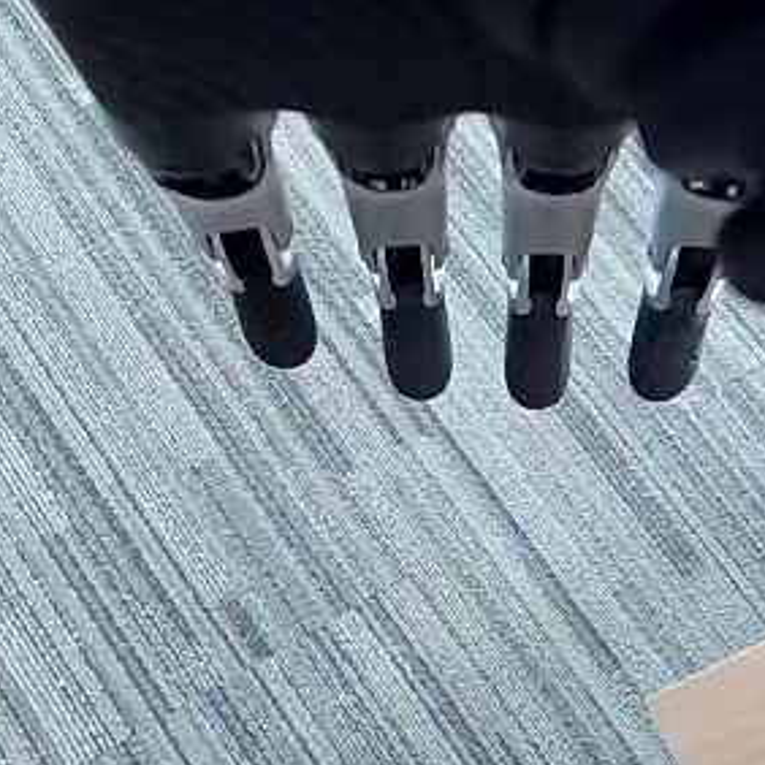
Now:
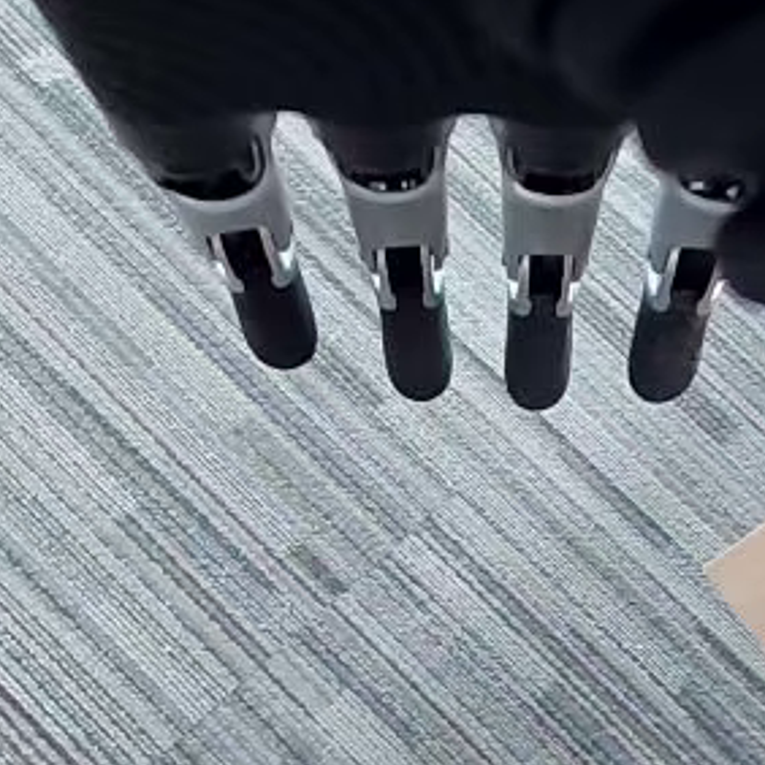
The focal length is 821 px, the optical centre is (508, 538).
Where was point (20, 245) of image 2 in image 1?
[17, 246]
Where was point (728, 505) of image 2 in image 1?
[682, 640]
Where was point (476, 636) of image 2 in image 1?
[398, 728]
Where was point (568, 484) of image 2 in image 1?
[524, 588]
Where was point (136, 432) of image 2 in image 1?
[88, 451]
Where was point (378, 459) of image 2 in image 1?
[334, 526]
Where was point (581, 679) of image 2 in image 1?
out of view
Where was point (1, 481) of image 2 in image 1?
out of view
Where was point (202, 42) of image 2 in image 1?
on the gripper
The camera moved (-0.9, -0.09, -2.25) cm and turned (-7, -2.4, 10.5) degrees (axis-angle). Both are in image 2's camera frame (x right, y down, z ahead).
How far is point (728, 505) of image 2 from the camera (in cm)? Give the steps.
Same point in image 1: (682, 640)
Lens distortion: small
Without the rotation = (682, 640) rotated by (7, 2.4, -10.5) degrees = (724, 504)
Shift in x = 724 - 728 = -4 px, too small to triangulate
Estimated depth ≈ 68.3 cm
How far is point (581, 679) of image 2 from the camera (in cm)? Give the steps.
Same point in image 1: out of view, so can't triangulate
Estimated depth ≈ 59.9 cm
